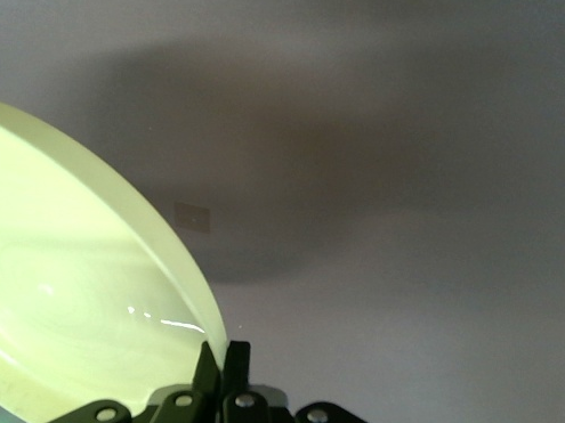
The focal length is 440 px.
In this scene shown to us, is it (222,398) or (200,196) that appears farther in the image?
(200,196)

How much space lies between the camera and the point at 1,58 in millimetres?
304

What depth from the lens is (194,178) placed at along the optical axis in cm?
31.8

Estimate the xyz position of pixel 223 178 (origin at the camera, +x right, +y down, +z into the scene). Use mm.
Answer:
(-43, -23, 312)

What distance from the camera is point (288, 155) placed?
0.29m

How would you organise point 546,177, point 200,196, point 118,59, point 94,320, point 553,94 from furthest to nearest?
point 200,196 → point 118,59 → point 546,177 → point 553,94 → point 94,320

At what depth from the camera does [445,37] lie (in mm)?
238

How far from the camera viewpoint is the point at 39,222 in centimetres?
15.3

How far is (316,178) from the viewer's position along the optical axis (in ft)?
0.97

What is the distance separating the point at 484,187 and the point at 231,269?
0.630ft

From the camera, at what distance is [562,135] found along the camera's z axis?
0.25 metres

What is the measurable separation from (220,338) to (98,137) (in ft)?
0.76

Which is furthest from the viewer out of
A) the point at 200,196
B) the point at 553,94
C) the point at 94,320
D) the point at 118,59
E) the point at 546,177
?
the point at 200,196

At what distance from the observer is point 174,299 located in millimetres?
154

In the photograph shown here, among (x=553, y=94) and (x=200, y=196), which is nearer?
(x=553, y=94)

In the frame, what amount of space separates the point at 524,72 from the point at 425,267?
13.8cm

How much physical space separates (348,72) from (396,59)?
27mm

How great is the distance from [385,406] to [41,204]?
0.35 meters

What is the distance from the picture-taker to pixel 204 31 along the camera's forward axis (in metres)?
0.26

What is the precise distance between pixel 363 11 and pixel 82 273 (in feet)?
0.63

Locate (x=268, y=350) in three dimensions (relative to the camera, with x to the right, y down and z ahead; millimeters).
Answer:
(-13, 123, 392)

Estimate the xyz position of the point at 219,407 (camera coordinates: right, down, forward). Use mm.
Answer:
(-18, 56, 125)

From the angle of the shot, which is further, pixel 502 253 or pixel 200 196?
pixel 200 196
